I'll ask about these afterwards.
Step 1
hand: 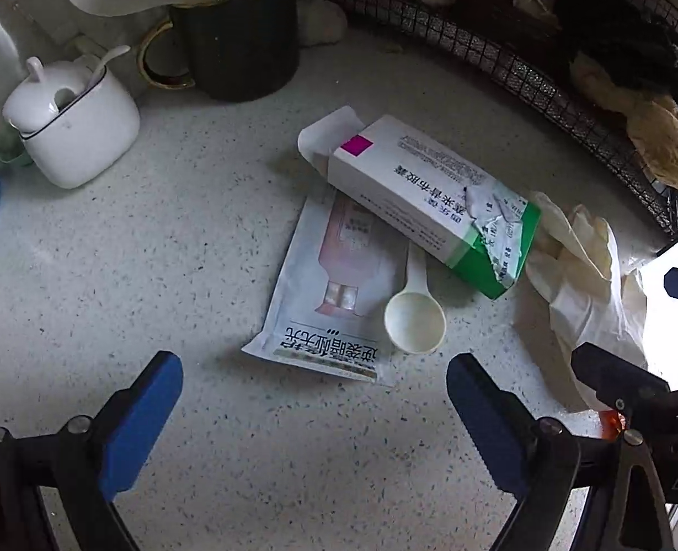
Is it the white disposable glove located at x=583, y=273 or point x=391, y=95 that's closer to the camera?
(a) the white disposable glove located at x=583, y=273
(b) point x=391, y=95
(a)

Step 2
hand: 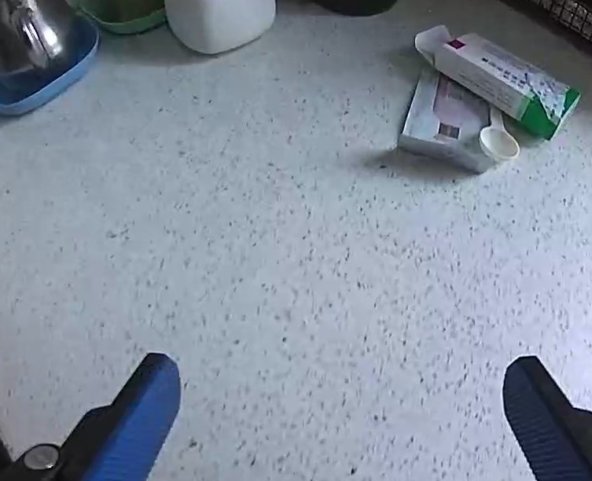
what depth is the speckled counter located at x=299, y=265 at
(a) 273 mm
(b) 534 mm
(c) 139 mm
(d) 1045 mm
(a)

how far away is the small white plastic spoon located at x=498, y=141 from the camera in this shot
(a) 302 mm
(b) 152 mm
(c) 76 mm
(a)

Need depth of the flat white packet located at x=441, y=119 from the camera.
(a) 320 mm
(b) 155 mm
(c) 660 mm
(a)

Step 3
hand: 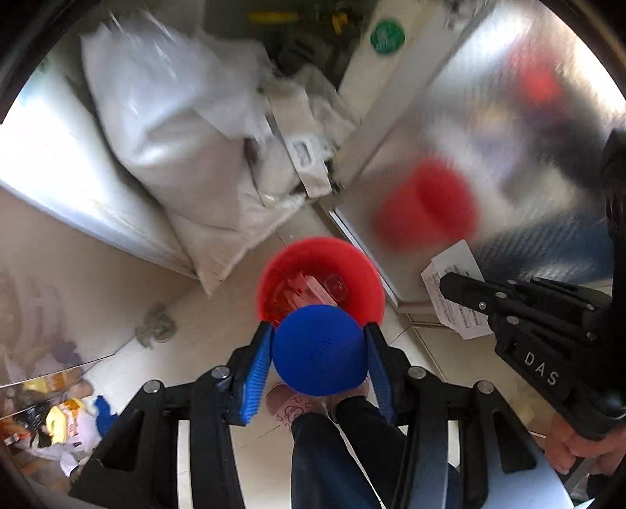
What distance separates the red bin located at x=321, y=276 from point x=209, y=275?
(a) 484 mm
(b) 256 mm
(b)

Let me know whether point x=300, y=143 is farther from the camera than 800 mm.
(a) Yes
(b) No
(b)

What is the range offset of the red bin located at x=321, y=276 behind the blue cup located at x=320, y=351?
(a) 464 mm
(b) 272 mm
(a)

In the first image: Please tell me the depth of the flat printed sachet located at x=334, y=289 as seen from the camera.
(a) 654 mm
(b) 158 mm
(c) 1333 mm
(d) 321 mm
(b)

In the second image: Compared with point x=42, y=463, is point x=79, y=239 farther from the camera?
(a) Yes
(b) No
(a)

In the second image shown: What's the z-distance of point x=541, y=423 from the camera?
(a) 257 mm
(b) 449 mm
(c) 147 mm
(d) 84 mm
(d)

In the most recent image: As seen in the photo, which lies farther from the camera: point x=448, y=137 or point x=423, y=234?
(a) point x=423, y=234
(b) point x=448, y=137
(a)

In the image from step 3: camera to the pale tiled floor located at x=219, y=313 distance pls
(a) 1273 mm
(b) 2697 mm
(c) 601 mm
(c)

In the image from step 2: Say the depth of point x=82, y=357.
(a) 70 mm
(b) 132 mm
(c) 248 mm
(c)

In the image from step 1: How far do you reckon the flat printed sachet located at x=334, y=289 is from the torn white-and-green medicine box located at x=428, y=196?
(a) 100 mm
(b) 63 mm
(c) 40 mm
(b)

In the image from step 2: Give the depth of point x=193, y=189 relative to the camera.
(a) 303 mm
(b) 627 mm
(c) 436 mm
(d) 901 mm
(a)

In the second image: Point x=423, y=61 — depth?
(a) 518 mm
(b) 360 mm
(b)

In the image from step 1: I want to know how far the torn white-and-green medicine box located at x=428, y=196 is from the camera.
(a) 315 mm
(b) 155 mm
(b)

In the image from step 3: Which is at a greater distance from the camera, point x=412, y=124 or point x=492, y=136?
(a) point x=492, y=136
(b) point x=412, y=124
(b)

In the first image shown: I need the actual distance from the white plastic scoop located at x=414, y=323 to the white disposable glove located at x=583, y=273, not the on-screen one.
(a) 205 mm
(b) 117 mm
(b)

